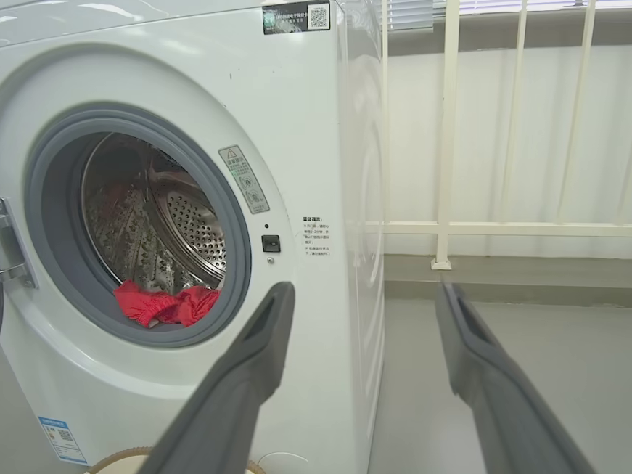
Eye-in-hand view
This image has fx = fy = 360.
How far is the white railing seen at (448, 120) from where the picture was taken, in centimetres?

It's about 117.0 centimetres away.

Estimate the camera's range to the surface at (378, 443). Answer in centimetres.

It's about 68.7 centimetres away.

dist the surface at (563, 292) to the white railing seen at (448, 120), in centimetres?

About 70.9 centimetres apart.

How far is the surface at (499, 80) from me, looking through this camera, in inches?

Roughly 47.2 inches from the viewpoint.

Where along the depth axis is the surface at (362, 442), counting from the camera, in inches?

The surface at (362, 442) sits about 21.3 inches away.

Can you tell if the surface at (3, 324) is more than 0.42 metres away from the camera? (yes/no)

yes

